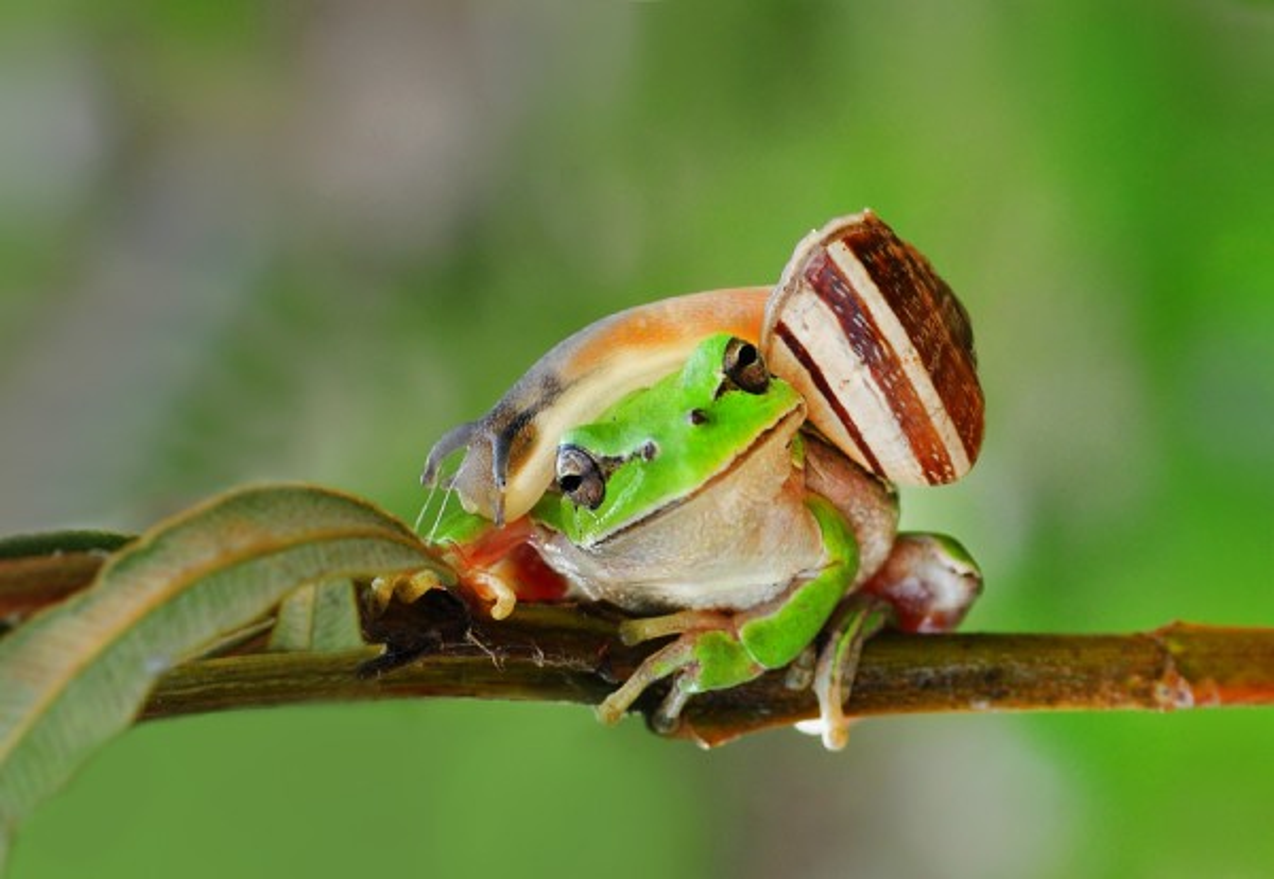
- How far back from the lens is the striped shell at [877, 353] (millimetres)?
- 119mm
- What's the as-the-crow-flies distance from the snail at [803, 334] to the striped shell at [877, 353] (millimetres)?
- 5mm
- Distance of the snail from the lens (millimetres)?
- 121mm
